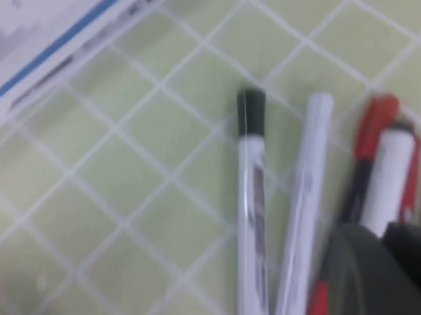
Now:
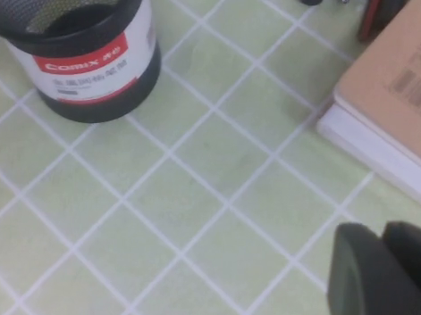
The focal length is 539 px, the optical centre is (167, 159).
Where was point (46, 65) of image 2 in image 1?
out of view
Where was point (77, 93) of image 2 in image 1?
out of view
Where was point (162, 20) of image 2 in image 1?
out of view
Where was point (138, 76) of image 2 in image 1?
out of view
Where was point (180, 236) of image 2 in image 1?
out of view
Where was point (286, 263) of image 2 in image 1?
out of view
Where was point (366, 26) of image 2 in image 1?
out of view
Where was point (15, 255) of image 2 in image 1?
out of view
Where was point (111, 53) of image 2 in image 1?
out of view
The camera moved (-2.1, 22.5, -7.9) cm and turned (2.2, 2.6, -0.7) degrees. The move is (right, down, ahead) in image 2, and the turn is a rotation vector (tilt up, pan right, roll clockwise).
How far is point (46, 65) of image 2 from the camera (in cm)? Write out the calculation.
In image 1: out of view, so can't triangulate
Depth by eye ≈ 27.4 cm
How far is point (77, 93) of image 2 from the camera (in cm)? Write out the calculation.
In image 1: out of view, so can't triangulate
Depth by eye ≈ 29.9 cm
